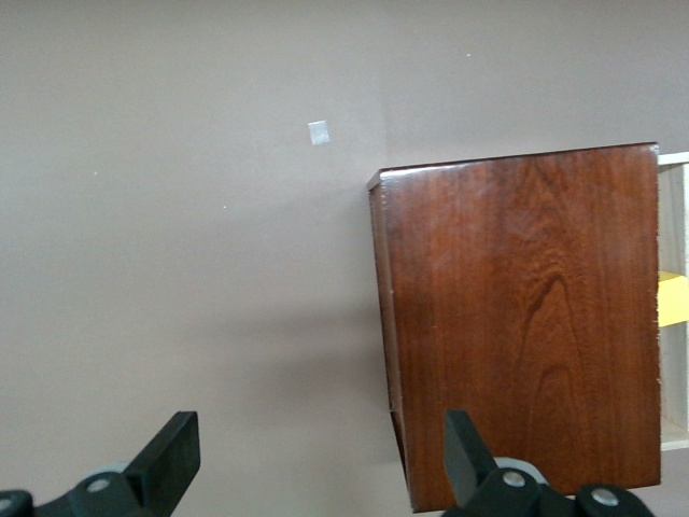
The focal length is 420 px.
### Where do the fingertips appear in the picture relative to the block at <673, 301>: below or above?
below

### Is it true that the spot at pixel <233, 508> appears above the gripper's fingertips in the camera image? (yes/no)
no

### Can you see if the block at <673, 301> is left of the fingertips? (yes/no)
no

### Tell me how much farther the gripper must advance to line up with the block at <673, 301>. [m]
0.27

